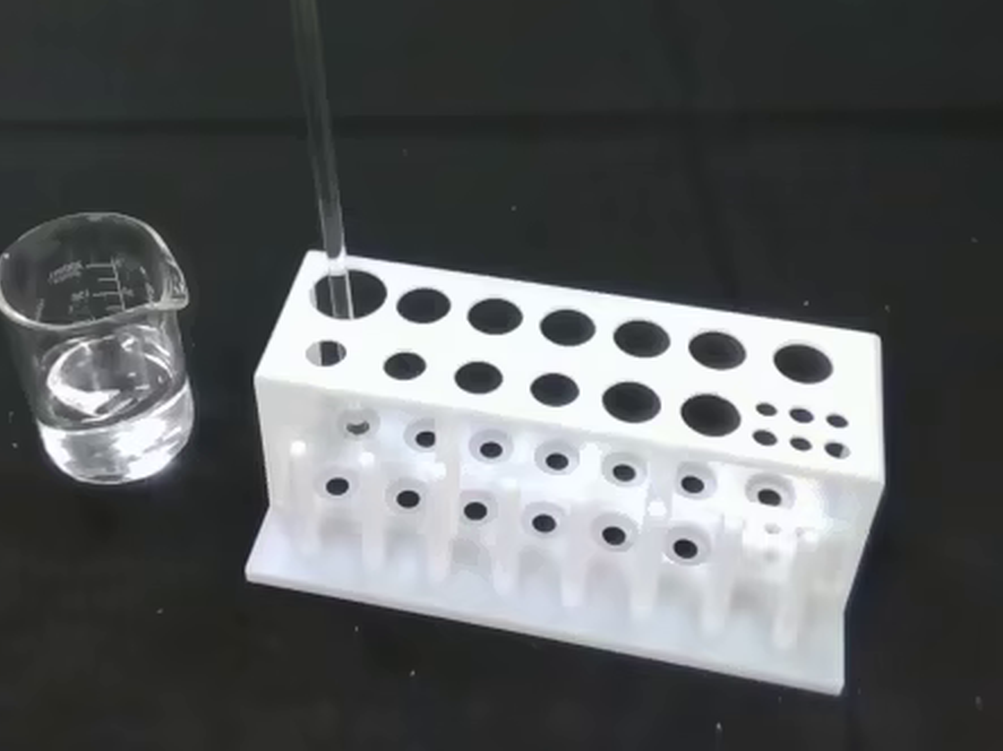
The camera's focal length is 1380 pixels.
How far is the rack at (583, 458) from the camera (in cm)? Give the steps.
Real size ≈ 22.6 cm
Edge pixels: (258, 399), (872, 518)
Apparent size = √((872 - 258)² + (518 - 399)²) = 625 px
Depth = focal length · real size / apparent size = 1380 · 22.6 / 625 = 49.9 cm
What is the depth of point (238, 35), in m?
0.838
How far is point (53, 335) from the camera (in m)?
0.520
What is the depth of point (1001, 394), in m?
0.621
